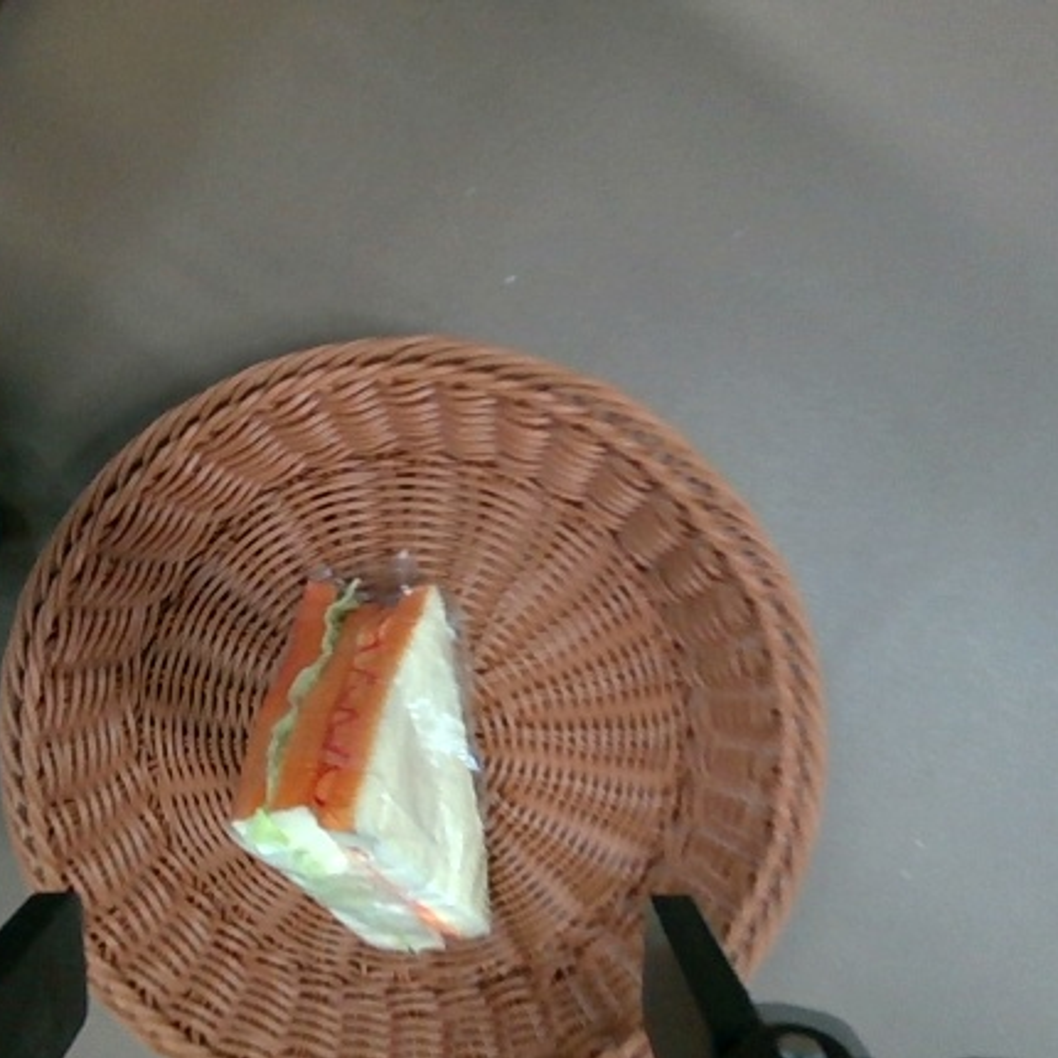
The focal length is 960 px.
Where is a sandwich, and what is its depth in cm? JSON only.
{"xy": [355, 800], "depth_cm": 26.0}
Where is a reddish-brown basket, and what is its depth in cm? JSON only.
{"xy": [640, 645], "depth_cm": 36.9}
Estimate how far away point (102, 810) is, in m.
0.367
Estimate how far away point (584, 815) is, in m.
0.375
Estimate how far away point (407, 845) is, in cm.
28.3
